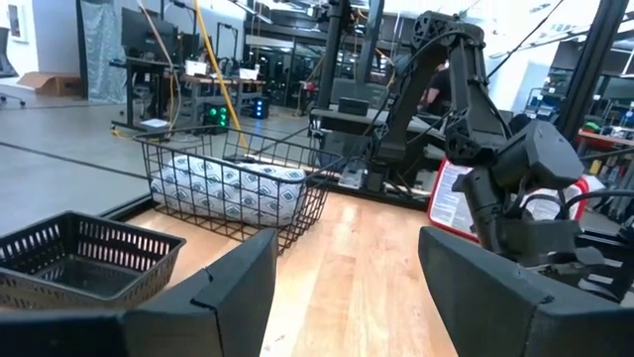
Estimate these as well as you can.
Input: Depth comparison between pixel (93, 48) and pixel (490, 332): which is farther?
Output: Pixel (93, 48).
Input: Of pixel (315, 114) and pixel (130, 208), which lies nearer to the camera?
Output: Pixel (130, 208).
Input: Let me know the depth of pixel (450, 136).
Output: 44.7 cm.
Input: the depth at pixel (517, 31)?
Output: 421.9 cm.
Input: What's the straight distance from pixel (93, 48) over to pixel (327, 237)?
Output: 583.1 cm.
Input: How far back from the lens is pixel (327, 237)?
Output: 53.5 cm.
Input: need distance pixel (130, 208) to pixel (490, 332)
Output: 52.7 cm.
